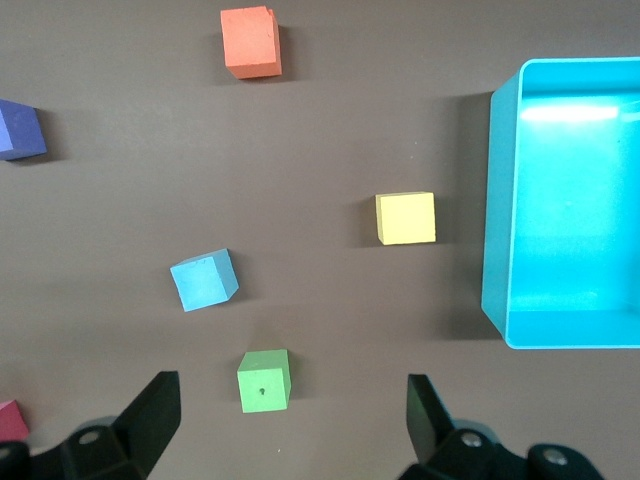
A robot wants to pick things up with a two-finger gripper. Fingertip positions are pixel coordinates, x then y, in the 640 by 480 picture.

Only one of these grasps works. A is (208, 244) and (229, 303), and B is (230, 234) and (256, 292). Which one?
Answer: A

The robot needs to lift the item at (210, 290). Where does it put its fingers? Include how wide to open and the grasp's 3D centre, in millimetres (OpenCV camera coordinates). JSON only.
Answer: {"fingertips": [[193, 248], [219, 306]], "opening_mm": 85, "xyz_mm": [-154, 49, 516]}

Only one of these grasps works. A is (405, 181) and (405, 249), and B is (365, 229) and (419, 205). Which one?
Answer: A

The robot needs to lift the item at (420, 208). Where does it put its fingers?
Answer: [[370, 219], [436, 213]]

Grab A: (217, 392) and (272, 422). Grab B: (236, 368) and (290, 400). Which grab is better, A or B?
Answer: B

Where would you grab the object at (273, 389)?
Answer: [[239, 361], [292, 395]]

